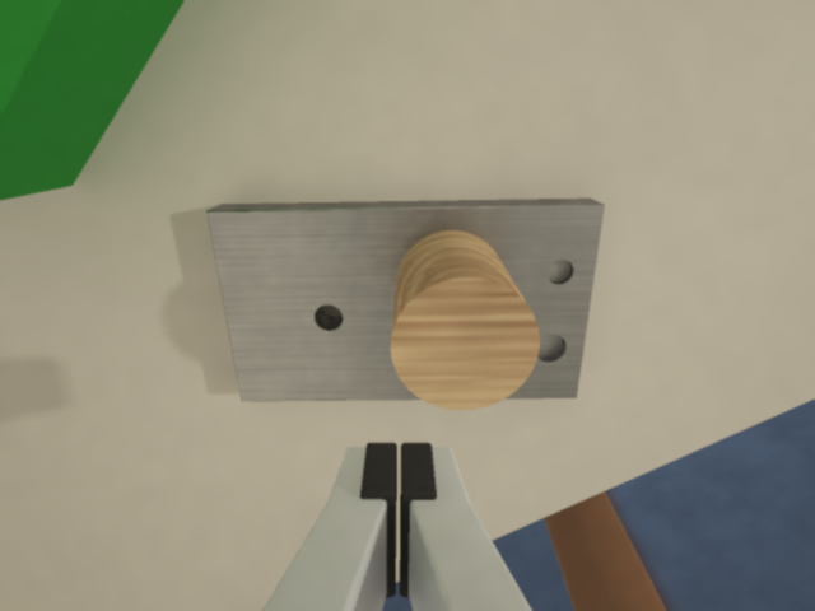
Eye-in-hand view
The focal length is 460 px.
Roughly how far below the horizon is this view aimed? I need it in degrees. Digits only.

68

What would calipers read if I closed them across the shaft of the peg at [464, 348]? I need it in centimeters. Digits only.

5

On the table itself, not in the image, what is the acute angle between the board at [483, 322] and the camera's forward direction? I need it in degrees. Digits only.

88

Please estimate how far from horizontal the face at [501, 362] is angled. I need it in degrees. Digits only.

0

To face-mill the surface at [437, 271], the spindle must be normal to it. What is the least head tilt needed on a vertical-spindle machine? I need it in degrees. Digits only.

90

